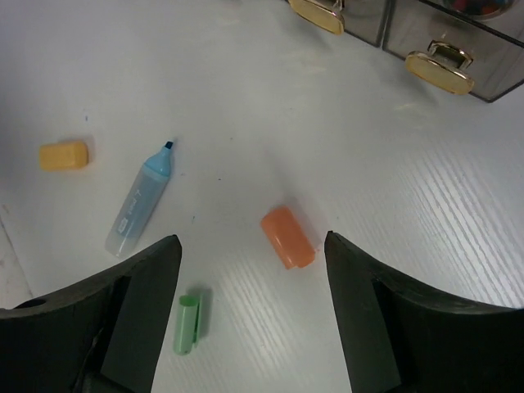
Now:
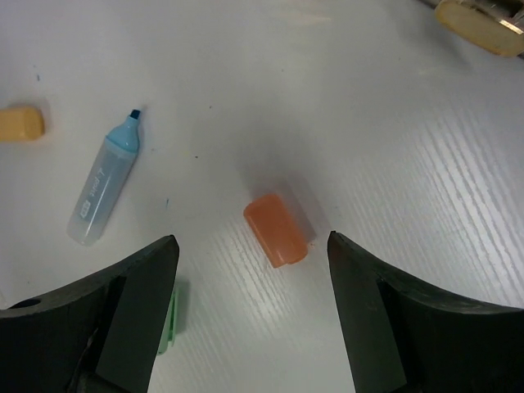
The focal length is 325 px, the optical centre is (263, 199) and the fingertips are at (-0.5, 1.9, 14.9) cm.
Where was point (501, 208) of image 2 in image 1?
[472, 213]
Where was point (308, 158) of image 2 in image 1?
[313, 178]
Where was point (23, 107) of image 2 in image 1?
[72, 142]
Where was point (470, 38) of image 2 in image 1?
[433, 82]
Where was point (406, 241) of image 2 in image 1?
[397, 244]
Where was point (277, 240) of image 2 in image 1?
[288, 246]
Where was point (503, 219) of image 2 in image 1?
[475, 221]
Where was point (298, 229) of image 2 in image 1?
[306, 237]
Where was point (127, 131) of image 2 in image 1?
[162, 158]
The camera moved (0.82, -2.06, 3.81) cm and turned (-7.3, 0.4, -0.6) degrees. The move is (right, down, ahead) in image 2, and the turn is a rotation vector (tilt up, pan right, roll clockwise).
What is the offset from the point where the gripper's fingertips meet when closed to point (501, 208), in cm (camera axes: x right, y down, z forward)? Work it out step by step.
In image 1: (472, 213)
Lens distortion: small
With the camera's turn undone = (472, 213) rotated by (7.3, -0.4, 0.6) degrees = (469, 174)
Shift in y = 174 - 208 = -34 px
Pixels from centre = 174 - 199 = -25 px
Depth = (focal length * move down - pixels from centre * move ahead) / shift = (325 * (-2.06) - (-25) * 3.81) / (-34) = (-669.5 - (-95.25)) / (-34) = -574.25 / (-34) = 16.9 cm
Right of the camera: about 12.6 cm
Down from the camera: about 0.5 cm
Offset = (right, down, depth) - fingertips = (12.6, 0.5, 16.9) - (-0.5, 1.9, 14.9) = (13.1, -1.4, 2.0) cm
Would closing now pinch that exact spot? no
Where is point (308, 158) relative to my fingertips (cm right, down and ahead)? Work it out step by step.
In image 1: (313, 178)
Lens distortion: small
With the camera's turn undone = (313, 178) rotated by (7.3, -0.4, 0.6) degrees = (312, 136)
Shift in y = 136 - 158 = -22 px
Pixels from centre = 136 - 199 = -63 px
Depth = (focal length * move down - pixels from centre * move ahead) / shift = (325 * (-2.06) - (-63) * 3.81) / (-22) = (-669.5 - (-240.03)) / (-22) = -429.47 / (-22) = 19.5 cm
Right of the camera = (x - centre x) * depth / focal length = (308 - 263) * 19.5 / 325 = 2.7 cm
Down from the camera = (y - centre y) * depth / focal length = (158 - 199) * 19.5 / 325 = -2.5 cm
Offset = (right, down, depth) - fingertips = (2.7, -2.5, 19.5) - (-0.5, 1.9, 14.9) = (3.2, -4.4, 4.6) cm
Would closing now pinch that exact spot? no
